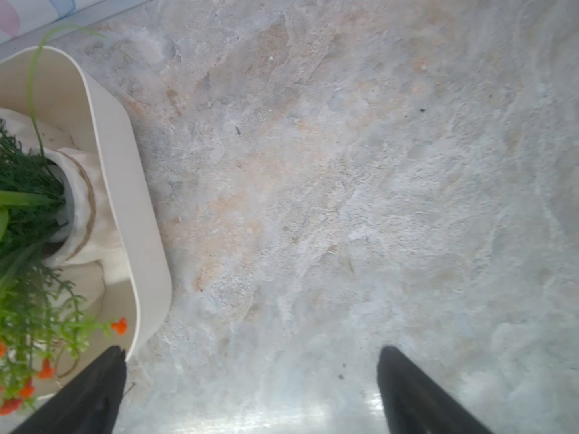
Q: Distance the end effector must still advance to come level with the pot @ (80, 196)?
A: about 11.6 centimetres
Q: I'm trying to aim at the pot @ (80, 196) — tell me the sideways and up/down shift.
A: left 12.9 centimetres, up 0.7 centimetres
